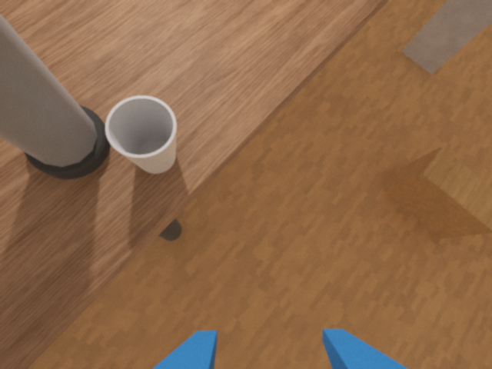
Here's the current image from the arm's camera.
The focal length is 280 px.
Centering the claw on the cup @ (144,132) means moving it 12.7 cm left and 9.5 cm up.
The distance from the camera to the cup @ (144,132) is 33.7 cm.
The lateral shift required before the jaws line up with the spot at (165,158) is 9.3 cm left.
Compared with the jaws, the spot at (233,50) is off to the left.
